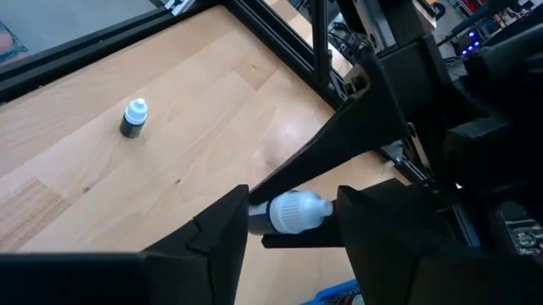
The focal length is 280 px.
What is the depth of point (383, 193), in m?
0.137
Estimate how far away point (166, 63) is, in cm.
33.6
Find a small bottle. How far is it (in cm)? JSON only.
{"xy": [134, 117], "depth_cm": 24.4}
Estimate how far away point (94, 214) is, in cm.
22.1
